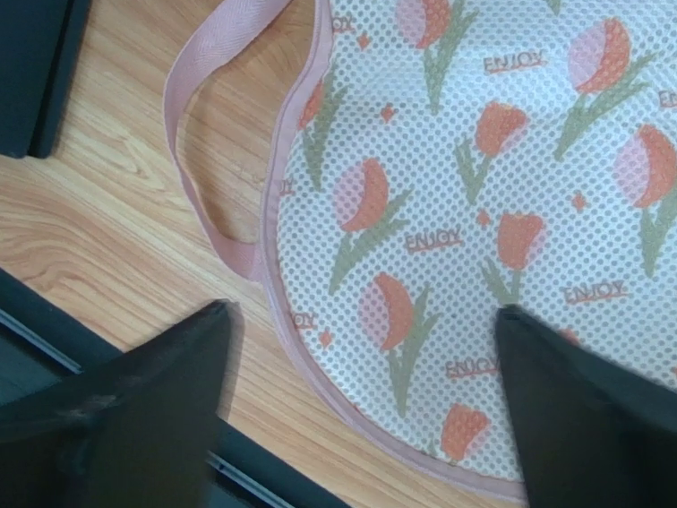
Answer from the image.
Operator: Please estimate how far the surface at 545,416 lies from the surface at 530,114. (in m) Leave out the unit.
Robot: 0.152
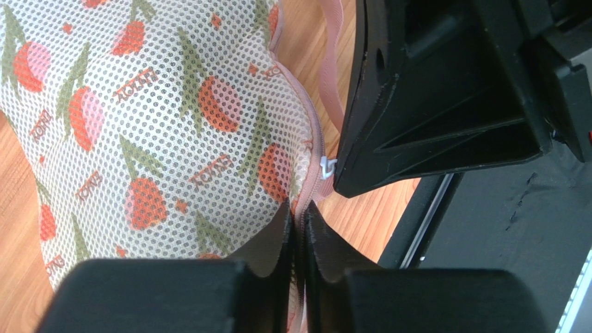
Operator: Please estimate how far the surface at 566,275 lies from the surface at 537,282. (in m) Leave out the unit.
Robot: 0.025
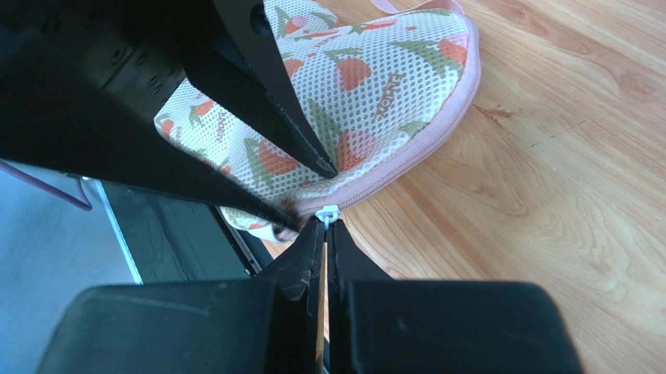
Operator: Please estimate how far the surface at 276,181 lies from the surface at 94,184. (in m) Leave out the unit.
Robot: 0.405
